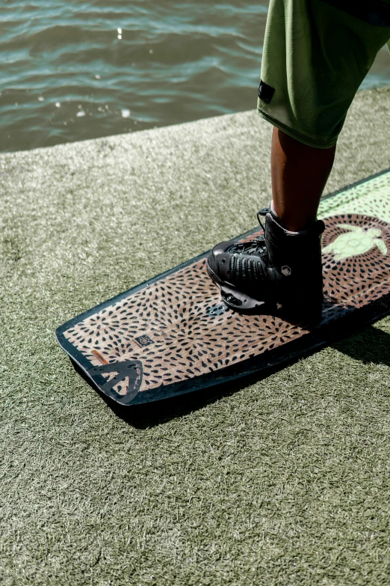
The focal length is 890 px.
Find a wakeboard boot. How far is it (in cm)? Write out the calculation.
Pixel: (273, 271)
Edge pixels: (207, 268), (320, 272)
Apparent span = √((320 - 207)² + (272 - 268)²) = 113 px
Physical span ≈ 28.0 cm
Distance = focal length × physical span / apparent span = 890 × 28.0 / 113 = 220.5 cm
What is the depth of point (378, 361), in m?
2.09
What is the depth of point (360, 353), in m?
2.12
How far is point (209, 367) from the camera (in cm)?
207.4
